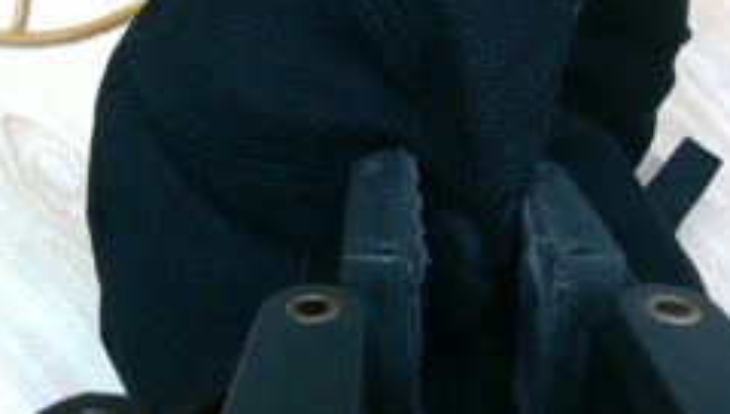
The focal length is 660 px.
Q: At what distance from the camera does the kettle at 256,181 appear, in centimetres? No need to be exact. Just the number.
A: Not in view
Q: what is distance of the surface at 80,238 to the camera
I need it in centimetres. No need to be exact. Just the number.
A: 26
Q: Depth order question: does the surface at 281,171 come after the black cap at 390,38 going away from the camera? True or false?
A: True
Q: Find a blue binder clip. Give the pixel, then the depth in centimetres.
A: Not in the image
